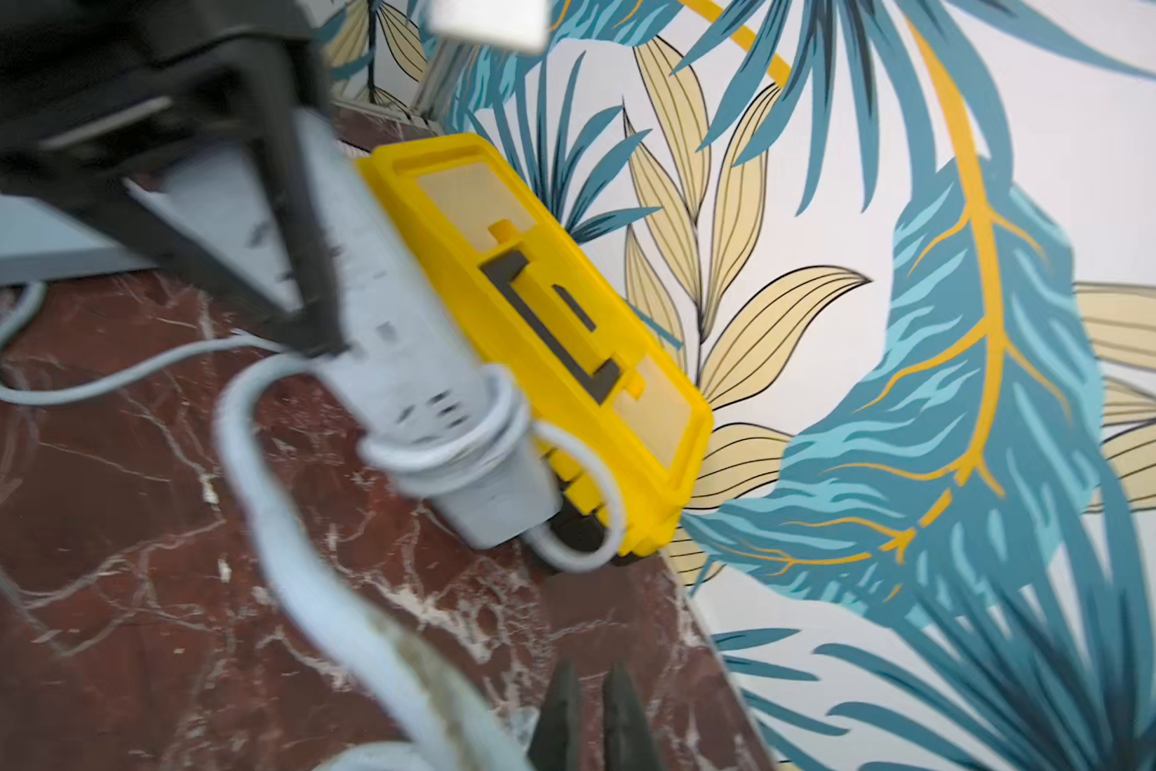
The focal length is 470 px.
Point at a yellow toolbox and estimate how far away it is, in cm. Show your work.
Position in the image: (574, 363)
Edges: (422, 139), (683, 505)
Apparent size = √((683 - 422)² + (505 - 139)²) = 450 px
True size ≈ 33.3 cm
Depth = focal length · true size / apparent size = 470 · 33.3 / 450 = 34.8 cm
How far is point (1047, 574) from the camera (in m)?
0.41
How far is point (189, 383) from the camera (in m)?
0.35
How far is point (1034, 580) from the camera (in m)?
0.42
